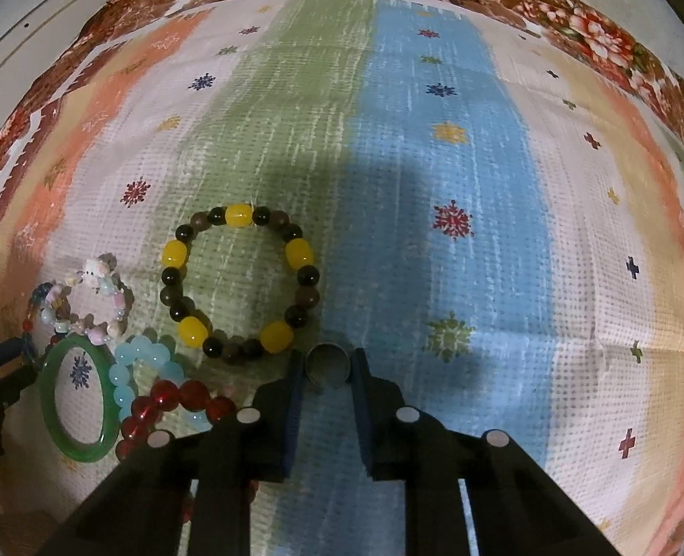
Between the worktop @ (498, 180) and the point at (534, 228), how far is it? (in cm)
Answer: I get 3.5 cm.
in the picture how much farther away the worktop @ (498, 180) is than the point at (331, 349)
(in cm)
Answer: The worktop @ (498, 180) is 2.8 cm farther back.
How far does the point at (460, 313) lie from the point of view of this shot? (in cm)
Answer: Roughly 12.5 cm.
Which of these two is further from the camera: the point at (434, 196), the point at (432, 377)?
Answer: the point at (434, 196)
how far away is the point at (159, 404) from the camera in this shot
(in cm)
Answer: Estimated at 9.7 cm.
What's the range from the camera to the point at (347, 48)? (in cm)
Answer: Depth: 19.9 cm.
How far away from the viewer does the point at (534, 228) sit? (in cm)
Answer: That's 13.8 cm.
Can you estimate how far the point at (460, 313) is from the point at (347, 48)? (in cm)
Answer: roughly 23.3 cm
